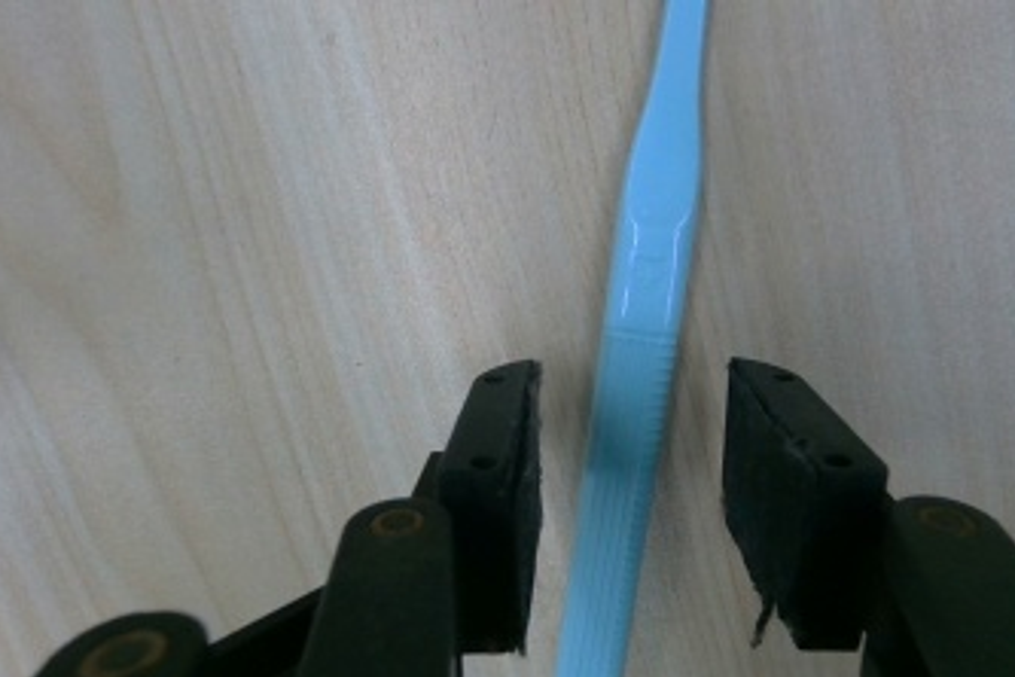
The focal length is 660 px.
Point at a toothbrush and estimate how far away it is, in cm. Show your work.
Pixel: (659, 190)
Edges: (597, 361), (673, 371)
Apparent size = √((673 − 597)² + (371 − 361)²) = 77 px
Actual size ≈ 1.3 cm
Distance from the camera = focal length × actual size / apparent size = 660 × 1.3 / 77 = 11.1 cm
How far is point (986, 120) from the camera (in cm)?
10.6
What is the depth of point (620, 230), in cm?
10.7
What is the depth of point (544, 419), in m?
0.120
